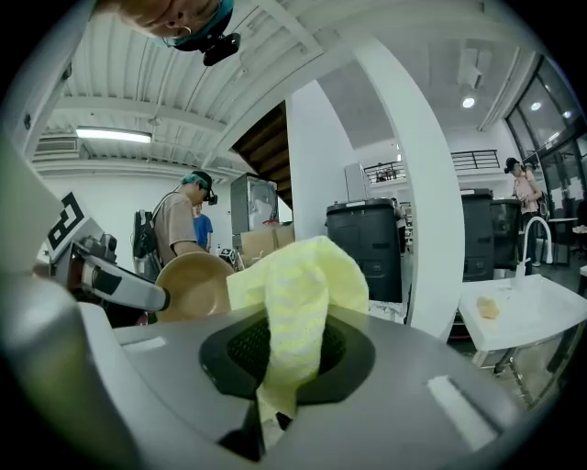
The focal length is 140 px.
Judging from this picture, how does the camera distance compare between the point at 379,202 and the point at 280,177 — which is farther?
the point at 280,177

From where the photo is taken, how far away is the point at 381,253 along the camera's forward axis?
0.862 metres

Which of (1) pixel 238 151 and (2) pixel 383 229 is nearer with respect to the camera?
(2) pixel 383 229

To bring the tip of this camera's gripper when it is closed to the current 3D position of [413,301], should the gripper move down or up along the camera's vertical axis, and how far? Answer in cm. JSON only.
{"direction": "down", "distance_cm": 27.2}

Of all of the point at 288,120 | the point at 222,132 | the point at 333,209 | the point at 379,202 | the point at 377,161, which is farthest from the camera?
the point at 377,161

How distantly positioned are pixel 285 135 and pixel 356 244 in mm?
1938

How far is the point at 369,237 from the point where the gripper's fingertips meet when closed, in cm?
96.9

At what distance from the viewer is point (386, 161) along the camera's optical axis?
439.2cm

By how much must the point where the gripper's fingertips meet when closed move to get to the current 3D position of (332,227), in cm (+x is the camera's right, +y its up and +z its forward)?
(32.3, 8.7, 96.6)

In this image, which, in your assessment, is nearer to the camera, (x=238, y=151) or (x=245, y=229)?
(x=245, y=229)

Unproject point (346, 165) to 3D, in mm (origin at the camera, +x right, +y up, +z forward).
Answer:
(1024, 1259, 2398)

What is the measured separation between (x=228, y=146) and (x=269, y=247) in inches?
79.42

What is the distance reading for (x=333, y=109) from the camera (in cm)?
246.7

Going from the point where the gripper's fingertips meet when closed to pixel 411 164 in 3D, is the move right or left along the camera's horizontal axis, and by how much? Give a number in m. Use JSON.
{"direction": "right", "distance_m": 0.529}

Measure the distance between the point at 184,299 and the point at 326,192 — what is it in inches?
64.09

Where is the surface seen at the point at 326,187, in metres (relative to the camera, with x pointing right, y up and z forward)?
(0.409, 0.522, 1.580)

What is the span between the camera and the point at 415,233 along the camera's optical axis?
0.517 meters

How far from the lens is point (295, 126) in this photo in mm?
1189

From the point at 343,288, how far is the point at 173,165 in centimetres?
374.9

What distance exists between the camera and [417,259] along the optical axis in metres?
0.479

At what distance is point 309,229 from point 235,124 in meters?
1.761

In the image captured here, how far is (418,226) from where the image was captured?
463 mm

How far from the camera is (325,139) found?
1.733 metres

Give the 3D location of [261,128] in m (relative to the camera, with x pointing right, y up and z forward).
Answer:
(-0.476, 1.583, 1.818)

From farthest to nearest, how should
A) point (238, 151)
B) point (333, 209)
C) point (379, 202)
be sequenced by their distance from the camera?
point (238, 151), point (333, 209), point (379, 202)

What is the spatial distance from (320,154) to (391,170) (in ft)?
16.575

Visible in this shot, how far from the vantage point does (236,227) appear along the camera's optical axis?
194.3 centimetres
